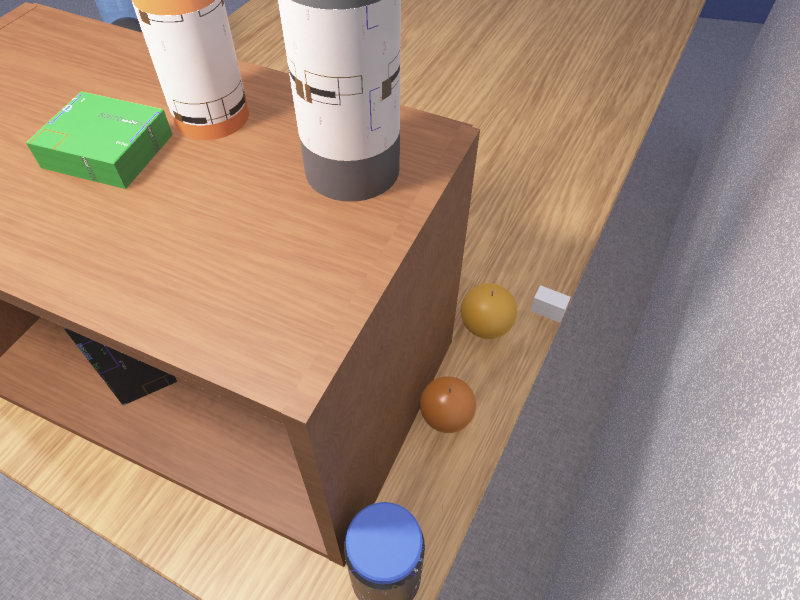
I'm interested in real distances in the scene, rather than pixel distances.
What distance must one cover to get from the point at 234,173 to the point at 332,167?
0.308 feet

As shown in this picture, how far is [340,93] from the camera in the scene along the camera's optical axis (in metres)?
0.392

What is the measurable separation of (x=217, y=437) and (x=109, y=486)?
0.410ft

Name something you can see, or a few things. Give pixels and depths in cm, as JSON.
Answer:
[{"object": "block", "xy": [550, 303], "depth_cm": 78.9}]

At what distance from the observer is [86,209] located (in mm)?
462

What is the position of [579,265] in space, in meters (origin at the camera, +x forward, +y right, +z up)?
(0.866, 0.255, 0.049)

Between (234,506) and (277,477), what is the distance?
5.2cm

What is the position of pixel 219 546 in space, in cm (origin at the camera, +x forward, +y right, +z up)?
(63.3, -18.7, -25.6)

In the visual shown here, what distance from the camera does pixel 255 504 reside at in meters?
0.643

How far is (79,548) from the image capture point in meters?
1.314

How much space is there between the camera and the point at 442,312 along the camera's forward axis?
2.139ft

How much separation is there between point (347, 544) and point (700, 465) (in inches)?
12.64

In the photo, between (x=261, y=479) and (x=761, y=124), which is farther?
(x=761, y=124)

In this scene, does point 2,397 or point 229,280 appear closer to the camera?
point 229,280

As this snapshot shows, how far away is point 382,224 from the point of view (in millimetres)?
454

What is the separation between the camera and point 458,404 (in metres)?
0.671

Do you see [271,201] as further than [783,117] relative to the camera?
No

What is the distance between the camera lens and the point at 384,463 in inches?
25.02
